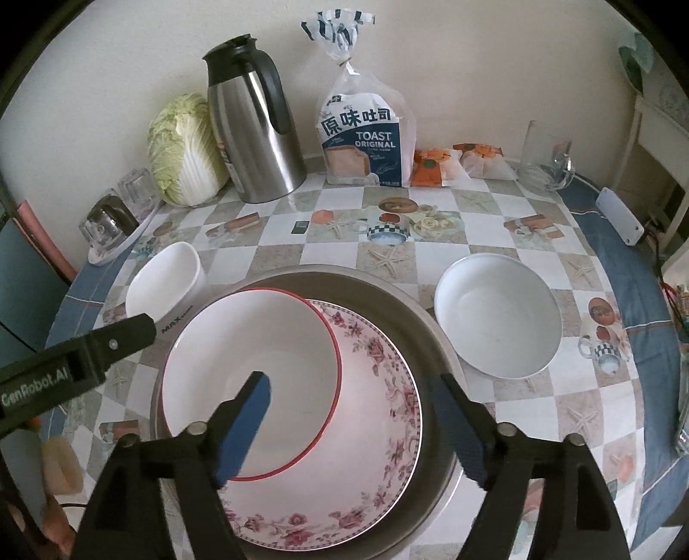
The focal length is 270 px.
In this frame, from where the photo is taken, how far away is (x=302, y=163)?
0.393 meters

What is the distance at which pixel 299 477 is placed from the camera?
0.154 meters

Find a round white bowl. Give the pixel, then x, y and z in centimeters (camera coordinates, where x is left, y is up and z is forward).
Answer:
(497,316), at (-13.1, -1.2, 20.8)

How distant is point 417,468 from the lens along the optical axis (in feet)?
0.427

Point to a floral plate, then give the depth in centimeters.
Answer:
[370,409], 17.4 centimeters

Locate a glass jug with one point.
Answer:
(547, 159)

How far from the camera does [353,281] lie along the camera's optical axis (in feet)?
0.669

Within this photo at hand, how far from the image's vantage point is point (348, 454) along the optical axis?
16.3 cm

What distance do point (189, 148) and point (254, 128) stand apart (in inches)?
4.78

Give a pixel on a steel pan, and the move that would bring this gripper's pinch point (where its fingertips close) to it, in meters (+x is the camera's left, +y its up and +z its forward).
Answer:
(430, 331), offset (-0.054, 0.017, 0.044)

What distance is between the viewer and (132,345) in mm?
101

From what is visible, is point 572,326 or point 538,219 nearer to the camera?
point 572,326

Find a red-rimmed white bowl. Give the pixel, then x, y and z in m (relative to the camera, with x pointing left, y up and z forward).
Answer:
(222, 359), at (0.094, -0.041, 0.177)

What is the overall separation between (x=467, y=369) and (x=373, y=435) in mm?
104

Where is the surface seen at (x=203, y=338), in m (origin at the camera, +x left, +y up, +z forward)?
(0.101, -0.024, 0.163)

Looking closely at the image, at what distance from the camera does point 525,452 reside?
0.182 ft

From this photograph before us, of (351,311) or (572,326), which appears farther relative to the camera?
(572,326)

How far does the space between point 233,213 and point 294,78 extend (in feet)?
0.894

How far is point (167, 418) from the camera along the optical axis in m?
0.116

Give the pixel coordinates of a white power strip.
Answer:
(620, 215)

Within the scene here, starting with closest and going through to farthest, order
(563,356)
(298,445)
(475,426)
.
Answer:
(475,426) → (298,445) → (563,356)

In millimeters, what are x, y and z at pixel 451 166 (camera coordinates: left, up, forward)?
(-151, 202, 330)

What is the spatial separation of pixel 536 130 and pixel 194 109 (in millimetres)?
551
